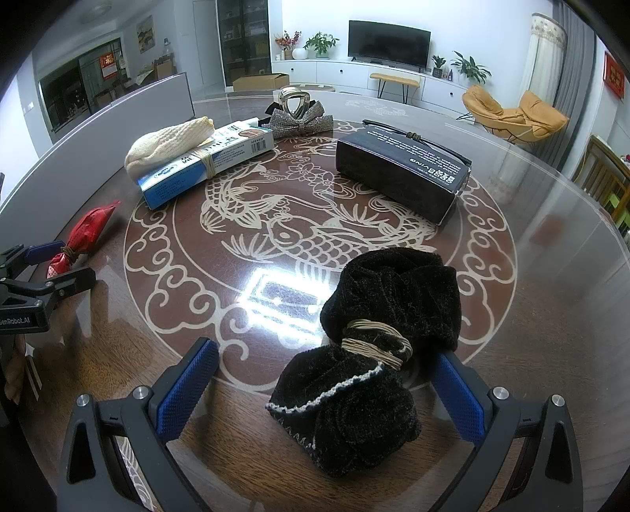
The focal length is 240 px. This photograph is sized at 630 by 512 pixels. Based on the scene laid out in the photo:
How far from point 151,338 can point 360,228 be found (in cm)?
15.4

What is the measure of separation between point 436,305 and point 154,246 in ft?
0.627

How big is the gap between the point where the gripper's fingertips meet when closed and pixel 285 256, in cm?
5.4

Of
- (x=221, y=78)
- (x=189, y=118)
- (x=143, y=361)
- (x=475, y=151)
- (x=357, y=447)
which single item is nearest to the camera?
(x=357, y=447)

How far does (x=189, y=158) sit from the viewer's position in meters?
0.184

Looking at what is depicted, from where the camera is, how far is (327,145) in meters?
0.242

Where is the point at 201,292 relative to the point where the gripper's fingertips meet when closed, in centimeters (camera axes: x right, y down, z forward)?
(-7.2, -2.3, 0.4)

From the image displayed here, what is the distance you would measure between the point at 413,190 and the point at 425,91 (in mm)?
2607

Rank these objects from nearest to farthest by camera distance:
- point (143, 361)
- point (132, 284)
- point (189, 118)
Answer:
point (143, 361)
point (132, 284)
point (189, 118)

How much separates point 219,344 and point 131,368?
6.2 centimetres

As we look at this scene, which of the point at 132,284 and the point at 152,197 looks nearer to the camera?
the point at 132,284

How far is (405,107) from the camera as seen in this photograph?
1.210ft

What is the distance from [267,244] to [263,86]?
2.854 meters

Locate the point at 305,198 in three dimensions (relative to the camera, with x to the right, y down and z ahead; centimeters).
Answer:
(-1.1, -5.6, 18.4)

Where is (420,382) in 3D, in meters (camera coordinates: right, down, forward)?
(0.050, 0.055, 0.104)

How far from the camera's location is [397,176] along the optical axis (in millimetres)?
166

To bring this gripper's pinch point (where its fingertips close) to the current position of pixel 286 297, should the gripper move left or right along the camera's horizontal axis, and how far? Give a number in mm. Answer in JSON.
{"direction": "left", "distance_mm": 19}

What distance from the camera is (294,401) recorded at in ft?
0.252

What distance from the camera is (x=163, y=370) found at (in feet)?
0.342

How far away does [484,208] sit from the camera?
0.188 metres

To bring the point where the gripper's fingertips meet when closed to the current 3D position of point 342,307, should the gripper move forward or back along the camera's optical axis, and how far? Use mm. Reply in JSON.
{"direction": "back", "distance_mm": 33}

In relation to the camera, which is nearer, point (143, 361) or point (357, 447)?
point (357, 447)

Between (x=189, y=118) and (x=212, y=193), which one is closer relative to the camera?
(x=212, y=193)

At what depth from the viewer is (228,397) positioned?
10.0cm

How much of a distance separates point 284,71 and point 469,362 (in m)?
3.221

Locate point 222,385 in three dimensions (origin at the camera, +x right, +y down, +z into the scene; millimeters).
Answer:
(-48, 56, 103)

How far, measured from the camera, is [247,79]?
2.042m
